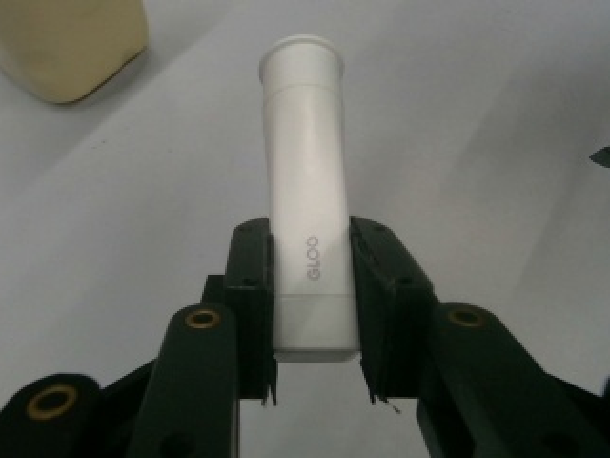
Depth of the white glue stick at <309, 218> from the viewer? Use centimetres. 8.7 cm.
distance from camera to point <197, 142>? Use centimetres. 23.0 cm.
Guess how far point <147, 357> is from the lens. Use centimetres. 17.8 cm.
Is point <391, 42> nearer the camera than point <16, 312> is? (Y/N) N.
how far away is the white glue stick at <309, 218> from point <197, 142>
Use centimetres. 16.3 cm.
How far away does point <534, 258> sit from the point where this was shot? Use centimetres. 21.6 cm.
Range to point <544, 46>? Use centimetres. 28.4 cm.
